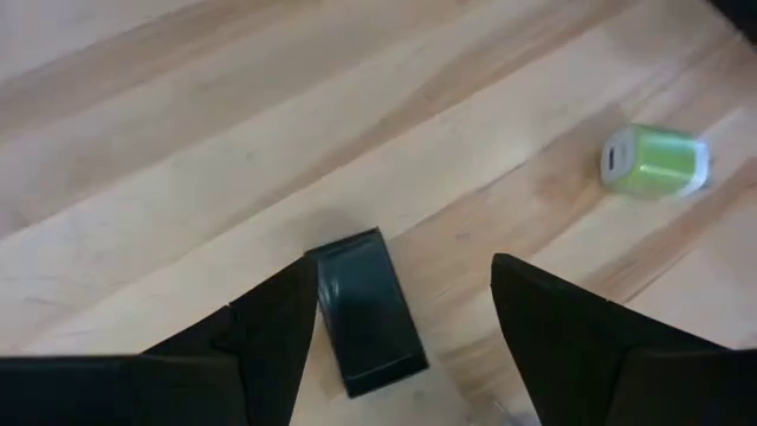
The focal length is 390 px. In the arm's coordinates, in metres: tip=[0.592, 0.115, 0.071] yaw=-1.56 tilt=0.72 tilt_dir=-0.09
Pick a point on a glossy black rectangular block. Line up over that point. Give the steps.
Glossy black rectangular block: pixel (363, 310)
Going straight down, the gripper lands at: (390, 299)
Offset right in the image: about -0.011 m
Offset up in the image: about -0.005 m
Image right, in the arm's axes = (cos(yaw), sin(yaw)) = (cos(-1.56), sin(-1.56)) = (0.011, -1.000)
Image up, in the arm's axes = (-sin(yaw), cos(yaw)) = (1.000, 0.011)
Move = offset right * image right + offset up * image up = -0.011 * (0.011, -1.000) + (-0.005) * (1.000, 0.011) = (-0.005, 0.011) m
Goal = tip + move = (0.592, 0.115) + (-0.005, 0.011) = (0.587, 0.126) m
Length of the move = sqrt((-0.005)^2 + 0.011^2) = 0.012 m
Lined up before the move (within 0.02 m)? 0.012 < 0.02, so yes
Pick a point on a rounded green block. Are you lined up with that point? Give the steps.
Rounded green block: pixel (654, 160)
Going straight down, the gripper lands at: (390, 299)
Offset right in the image: about 0.127 m
Offset up in the image: about 0.065 m
Image right, in the arm's axes = (cos(yaw), sin(yaw)) = (cos(-1.56), sin(-1.56)) = (0.011, -1.000)
Image up, in the arm's axes = (-sin(yaw), cos(yaw)) = (1.000, 0.011)
Move = offset right * image right + offset up * image up = 0.127 * (0.011, -1.000) + 0.065 * (1.000, 0.011) = (0.066, -0.126) m
Goal = tip + move = (0.592, 0.115) + (0.066, -0.126) = (0.658, -0.011) m
Length of the move = sqrt(0.066^2 + (-0.126)^2) = 0.142 m
Lined up (within 0.02 m)? 0.142 >= 0.02, so no
